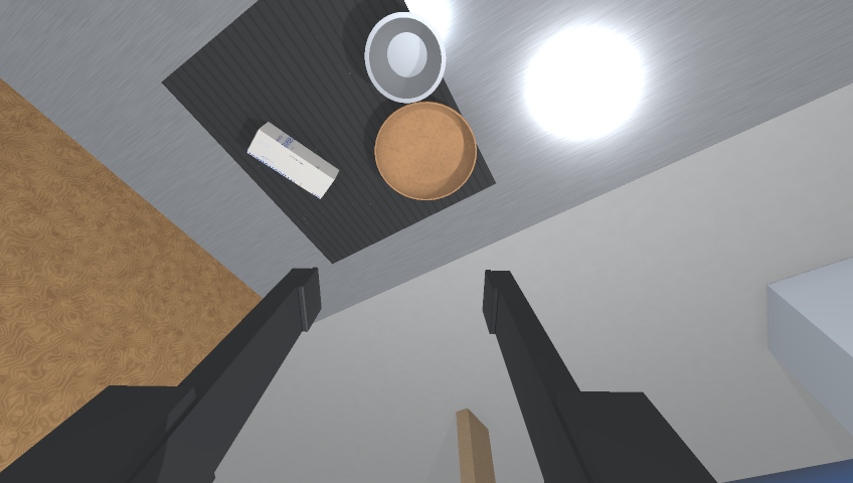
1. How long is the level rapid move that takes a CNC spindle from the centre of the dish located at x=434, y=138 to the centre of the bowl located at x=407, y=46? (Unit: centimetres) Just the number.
10.9
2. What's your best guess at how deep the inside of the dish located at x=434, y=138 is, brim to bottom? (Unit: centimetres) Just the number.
2.3
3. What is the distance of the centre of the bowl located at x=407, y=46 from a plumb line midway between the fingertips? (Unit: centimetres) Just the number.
5.1
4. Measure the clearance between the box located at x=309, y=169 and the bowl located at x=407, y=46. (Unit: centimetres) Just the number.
12.8
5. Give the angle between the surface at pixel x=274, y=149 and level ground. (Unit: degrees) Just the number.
0
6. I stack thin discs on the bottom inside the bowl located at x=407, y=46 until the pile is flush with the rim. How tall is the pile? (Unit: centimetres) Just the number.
3.8
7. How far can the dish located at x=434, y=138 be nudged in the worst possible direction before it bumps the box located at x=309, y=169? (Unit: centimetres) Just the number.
5.8
